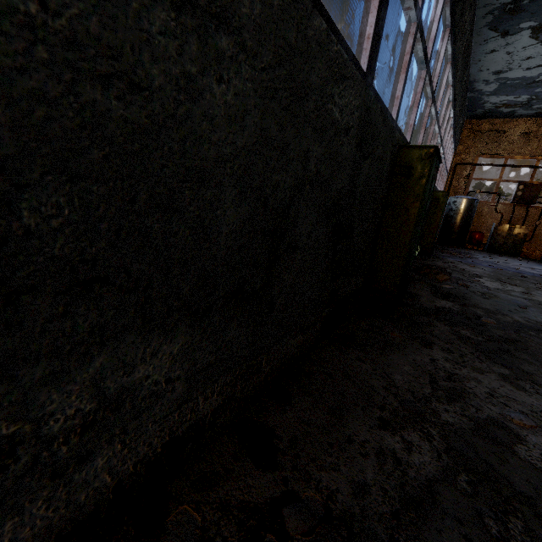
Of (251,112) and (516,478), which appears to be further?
(516,478)

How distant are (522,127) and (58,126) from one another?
2019 cm

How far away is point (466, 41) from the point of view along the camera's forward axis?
278 inches

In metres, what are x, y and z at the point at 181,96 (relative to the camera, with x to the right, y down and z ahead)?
(-0.32, -0.63, 0.98)

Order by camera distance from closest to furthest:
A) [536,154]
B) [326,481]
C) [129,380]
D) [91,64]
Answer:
[91,64] < [129,380] < [326,481] < [536,154]

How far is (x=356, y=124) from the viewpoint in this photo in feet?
7.88

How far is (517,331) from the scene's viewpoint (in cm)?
424

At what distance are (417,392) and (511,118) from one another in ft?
60.7

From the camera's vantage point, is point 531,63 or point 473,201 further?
point 473,201

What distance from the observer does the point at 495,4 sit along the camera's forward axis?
6.91m

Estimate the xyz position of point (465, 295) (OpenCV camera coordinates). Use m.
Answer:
(4.27, 0.53, 5.96)

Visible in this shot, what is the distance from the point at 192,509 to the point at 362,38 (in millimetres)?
3572

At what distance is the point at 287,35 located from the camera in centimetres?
136

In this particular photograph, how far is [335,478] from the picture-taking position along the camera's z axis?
5.38 ft

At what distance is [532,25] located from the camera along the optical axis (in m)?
7.47

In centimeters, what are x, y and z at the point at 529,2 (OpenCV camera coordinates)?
(639, -664, 670)

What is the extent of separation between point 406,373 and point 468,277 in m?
6.62

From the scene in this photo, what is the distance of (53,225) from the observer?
0.76 metres

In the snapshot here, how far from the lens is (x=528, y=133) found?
1388 cm

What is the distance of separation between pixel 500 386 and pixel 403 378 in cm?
104

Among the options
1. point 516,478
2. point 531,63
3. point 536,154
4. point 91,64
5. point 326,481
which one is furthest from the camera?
point 536,154

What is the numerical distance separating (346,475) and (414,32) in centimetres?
461
